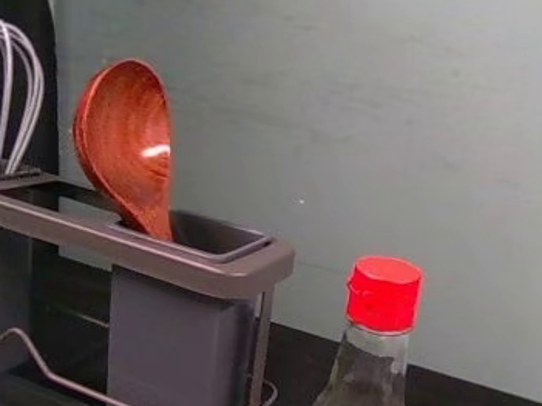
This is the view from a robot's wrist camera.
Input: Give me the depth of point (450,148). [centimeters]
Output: 77.5 centimeters.
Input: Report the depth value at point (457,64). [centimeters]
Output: 75.3 centimeters.
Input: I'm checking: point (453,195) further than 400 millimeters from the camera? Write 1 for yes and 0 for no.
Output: 1
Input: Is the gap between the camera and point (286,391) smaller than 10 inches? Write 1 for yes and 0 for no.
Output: 0
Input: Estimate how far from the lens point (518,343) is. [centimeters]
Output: 78.2 centimeters.
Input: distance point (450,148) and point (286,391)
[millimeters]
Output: 433 millimeters.
